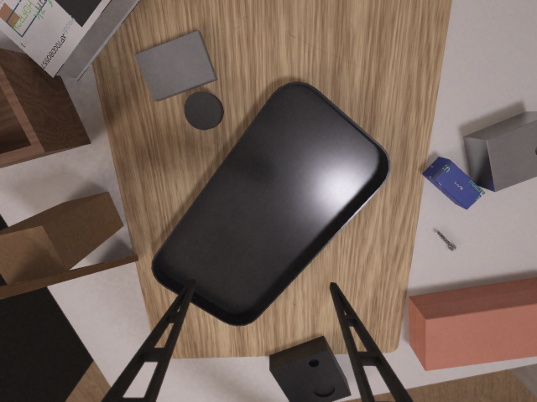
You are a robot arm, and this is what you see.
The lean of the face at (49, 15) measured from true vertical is 90 degrees.
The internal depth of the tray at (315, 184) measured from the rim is 1.7 centimetres.
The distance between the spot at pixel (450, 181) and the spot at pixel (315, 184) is 13.3 centimetres.
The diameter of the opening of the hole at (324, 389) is 2.9 centimetres.
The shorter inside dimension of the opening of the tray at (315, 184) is 13.6 centimetres.
